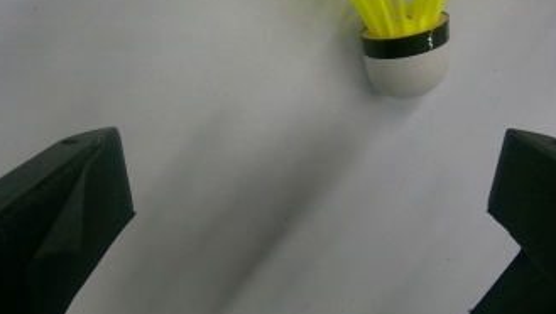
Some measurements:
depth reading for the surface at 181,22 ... 118 mm
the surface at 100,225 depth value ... 78 mm
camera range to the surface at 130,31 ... 116 mm
